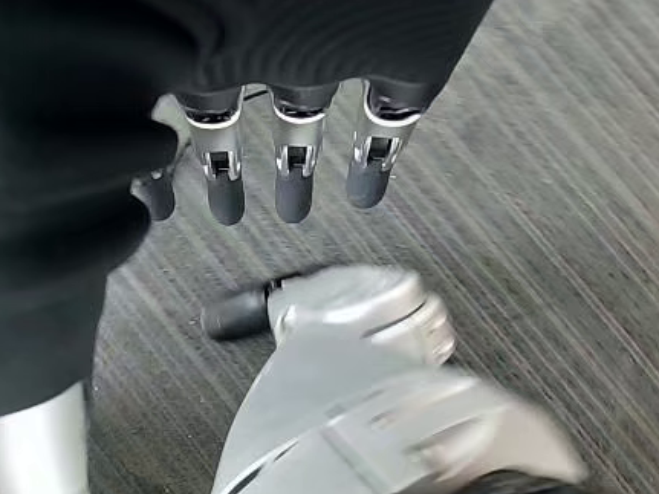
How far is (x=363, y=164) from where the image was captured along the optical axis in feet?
0.583

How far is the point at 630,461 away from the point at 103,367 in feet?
2.319

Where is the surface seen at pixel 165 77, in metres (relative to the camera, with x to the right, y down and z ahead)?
(-0.022, -0.023, 0.064)

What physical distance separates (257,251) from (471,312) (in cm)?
29.0

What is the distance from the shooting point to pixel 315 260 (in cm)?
65.4

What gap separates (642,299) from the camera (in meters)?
0.659

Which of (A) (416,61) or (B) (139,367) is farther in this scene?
(B) (139,367)

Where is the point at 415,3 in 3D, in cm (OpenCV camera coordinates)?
(1.3, -3.7, 8.2)

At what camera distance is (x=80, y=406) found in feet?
0.241

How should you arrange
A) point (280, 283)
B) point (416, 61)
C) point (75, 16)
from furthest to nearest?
point (280, 283) → point (416, 61) → point (75, 16)

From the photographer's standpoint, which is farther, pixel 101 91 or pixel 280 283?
pixel 280 283

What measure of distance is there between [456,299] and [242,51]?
2.012 feet

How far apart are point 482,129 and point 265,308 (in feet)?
1.168

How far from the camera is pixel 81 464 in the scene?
8.0 centimetres

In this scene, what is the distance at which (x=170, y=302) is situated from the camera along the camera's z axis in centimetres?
64.9

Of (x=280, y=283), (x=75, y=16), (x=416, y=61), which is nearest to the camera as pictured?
(x=75, y=16)

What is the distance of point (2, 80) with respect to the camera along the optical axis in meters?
0.044

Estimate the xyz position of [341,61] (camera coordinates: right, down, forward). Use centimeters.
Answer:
(0.2, -3.3, 9.1)

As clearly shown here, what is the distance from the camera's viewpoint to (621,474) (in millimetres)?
651

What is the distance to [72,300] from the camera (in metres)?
0.062

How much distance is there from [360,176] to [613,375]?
0.609 meters

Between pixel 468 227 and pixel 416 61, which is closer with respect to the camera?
pixel 416 61

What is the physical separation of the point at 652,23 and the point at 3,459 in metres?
0.805
